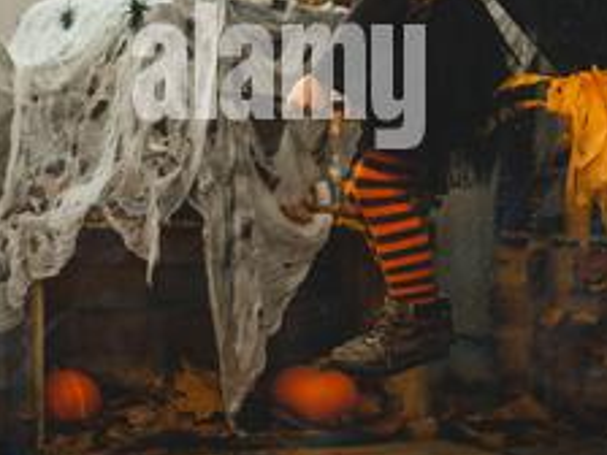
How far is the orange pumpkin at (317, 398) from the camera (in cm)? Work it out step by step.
Edge pixels: (273, 385), (359, 403)
Actual size ≈ 16.3 cm
Size in the image = √((359 - 273)² + (403 - 385)²) = 88 px
Focal length ≈ 1340 px
Distance = focal length · actual size / size in the image = 1340 · 16.3 / 88 = 248.2 cm
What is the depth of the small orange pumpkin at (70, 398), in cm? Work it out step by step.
Edge pixels: (45, 395), (101, 396)
Actual size ≈ 10.3 cm
Size in the image = √((101 - 45)² + (396 - 395)²) = 56 px
Distance = focal length · actual size / size in the image = 1340 · 10.3 / 56 = 246.5 cm
